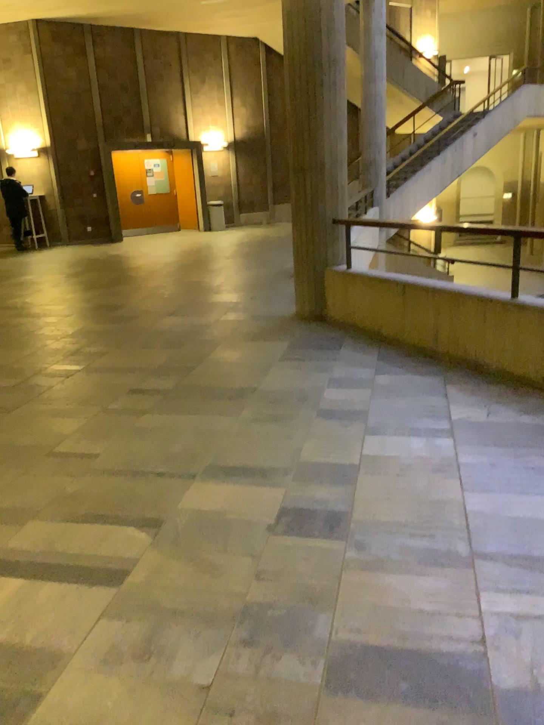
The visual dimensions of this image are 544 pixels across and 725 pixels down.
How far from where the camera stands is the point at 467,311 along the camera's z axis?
412 centimetres

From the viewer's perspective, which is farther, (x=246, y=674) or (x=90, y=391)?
(x=90, y=391)

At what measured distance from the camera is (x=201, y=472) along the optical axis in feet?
9.59

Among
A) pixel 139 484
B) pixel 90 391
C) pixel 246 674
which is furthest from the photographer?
pixel 90 391

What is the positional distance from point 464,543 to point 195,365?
2684 millimetres

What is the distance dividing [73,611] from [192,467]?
1053 mm

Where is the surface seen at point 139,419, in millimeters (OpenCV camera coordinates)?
(-788, 386, 3598)

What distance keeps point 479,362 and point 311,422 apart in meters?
1.39

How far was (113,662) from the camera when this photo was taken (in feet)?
5.86

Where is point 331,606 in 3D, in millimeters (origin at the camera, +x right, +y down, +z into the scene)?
(198, 821, 1966)

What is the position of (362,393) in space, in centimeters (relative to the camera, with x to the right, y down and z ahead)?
(58, 25, 381)

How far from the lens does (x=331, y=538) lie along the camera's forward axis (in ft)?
7.66

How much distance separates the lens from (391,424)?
3.32 metres

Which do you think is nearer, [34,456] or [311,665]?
[311,665]

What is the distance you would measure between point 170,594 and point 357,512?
84 cm

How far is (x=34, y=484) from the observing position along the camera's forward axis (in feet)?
9.53

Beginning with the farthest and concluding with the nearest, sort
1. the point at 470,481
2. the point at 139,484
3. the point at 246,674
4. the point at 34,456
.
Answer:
the point at 34,456
the point at 139,484
the point at 470,481
the point at 246,674

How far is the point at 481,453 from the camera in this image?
2.93 metres

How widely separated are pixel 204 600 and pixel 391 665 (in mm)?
654

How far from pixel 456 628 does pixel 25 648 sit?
1321mm

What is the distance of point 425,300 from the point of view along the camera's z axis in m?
4.50

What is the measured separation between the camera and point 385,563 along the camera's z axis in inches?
84.8

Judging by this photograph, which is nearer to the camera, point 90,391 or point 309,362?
point 90,391
